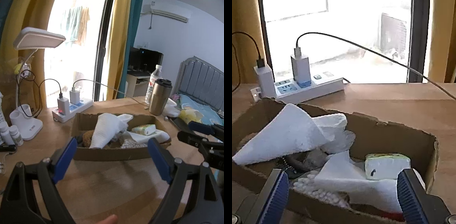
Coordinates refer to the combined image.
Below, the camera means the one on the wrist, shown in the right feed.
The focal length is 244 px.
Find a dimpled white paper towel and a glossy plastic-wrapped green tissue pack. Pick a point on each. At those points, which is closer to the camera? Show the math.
Dimpled white paper towel: pixel (287, 138), depth ≈ 27.1 cm
Glossy plastic-wrapped green tissue pack: pixel (387, 166), depth ≈ 24.3 cm
Comparison: 24.3 < 27.1
Closer to the camera: glossy plastic-wrapped green tissue pack
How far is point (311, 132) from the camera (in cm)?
28.0
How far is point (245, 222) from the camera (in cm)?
7.7
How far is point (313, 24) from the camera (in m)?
1.913
